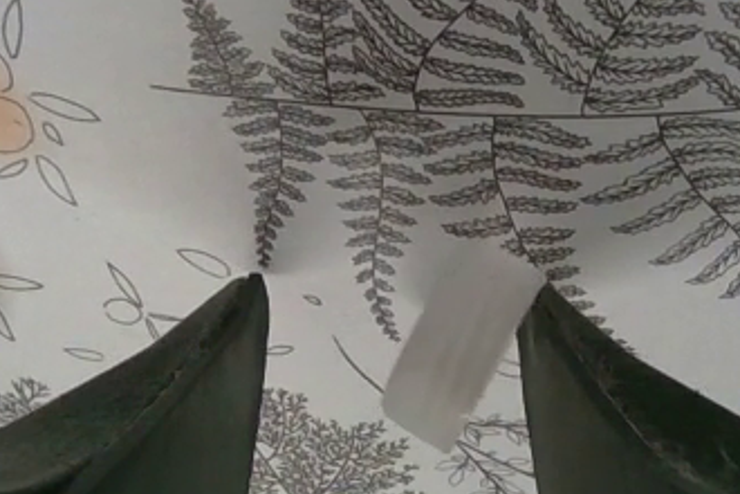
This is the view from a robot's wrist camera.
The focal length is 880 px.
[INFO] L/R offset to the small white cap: 1.2 cm to the right.
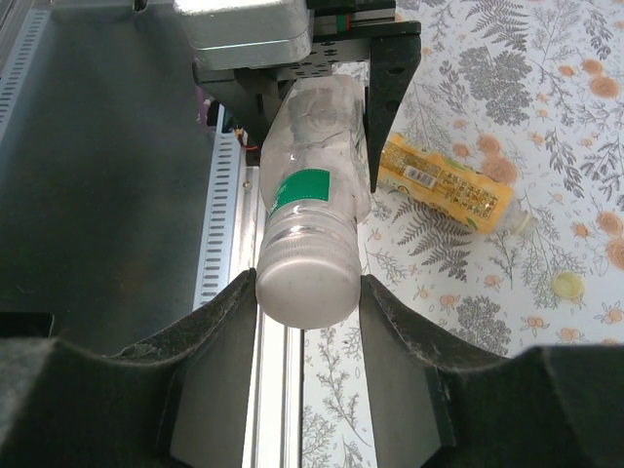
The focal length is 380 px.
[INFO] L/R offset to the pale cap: 29.2 cm to the right.
